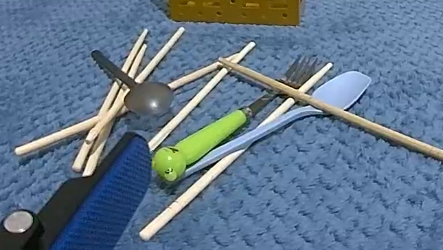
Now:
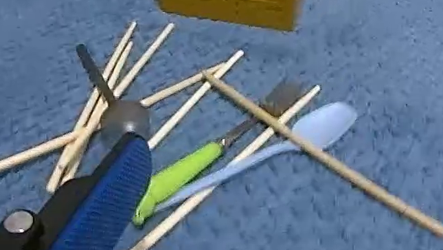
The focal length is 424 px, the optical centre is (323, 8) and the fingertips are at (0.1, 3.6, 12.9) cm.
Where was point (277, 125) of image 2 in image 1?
[297, 94]
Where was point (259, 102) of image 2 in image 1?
[277, 78]
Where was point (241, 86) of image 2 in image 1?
[257, 69]
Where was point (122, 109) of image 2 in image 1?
[146, 92]
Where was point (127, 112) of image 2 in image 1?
[151, 94]
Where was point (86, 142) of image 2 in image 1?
[110, 125]
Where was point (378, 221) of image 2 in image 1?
[406, 164]
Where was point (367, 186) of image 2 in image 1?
[393, 135]
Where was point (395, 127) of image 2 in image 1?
[409, 89]
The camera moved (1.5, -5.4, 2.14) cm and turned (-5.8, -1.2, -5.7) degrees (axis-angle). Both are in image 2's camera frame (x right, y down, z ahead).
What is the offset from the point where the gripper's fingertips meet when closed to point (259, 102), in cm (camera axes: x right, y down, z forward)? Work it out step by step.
Same point in image 1: (277, 78)
Lens distortion: small
Corrected for the turn = (277, 78) rotated by (5.8, 1.2, 5.7) degrees = (282, 30)
Shift in y = 30 - 102 = -72 px
Pixels from centre = 30 - 8 = 22 px
Depth = (focal length × move down - pixels from centre × move ahead) / shift = (424 × (-5.4) - 22 × 2.14) / (-72) = (-2289.6 - 47.08) / (-72) = -2336.68 / (-72) = 32.5 cm
Right of the camera ≈ -5.1 cm
Down from the camera ≈ 7.3 cm
Offset = (right, down, depth) - fingertips = (-5.1, 7.3, 32.5) - (0.1, 3.6, 12.9) = (-5.2, 3.7, 19.6) cm
Would closing now pinch that exact spot? no
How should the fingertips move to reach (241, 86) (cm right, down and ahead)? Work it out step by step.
Same point in image 1: (257, 69)
Lens distortion: small
Corrected for the turn = (257, 69) rotated by (5.8, 1.2, 5.7) degrees = (263, 19)
Shift in y = 19 - 86 = -67 px
Pixels from centre = 19 - 8 = 11 px
Depth = (focal length × move down - pixels from centre × move ahead) / shift = (424 × (-5.4) - 11 × 2.14) / (-67) = (-2289.6 - 23.54) / (-67) = -2313.14 / (-67) = 34.5 cm
Right of the camera ≈ -6.9 cm
Down from the camera ≈ 6.5 cm
Offset = (right, down, depth) - fingertips = (-6.9, 6.5, 34.5) - (0.1, 3.6, 12.9) = (-7.0, 2.9, 21.6) cm
Would closing now pinch that exact spot? no
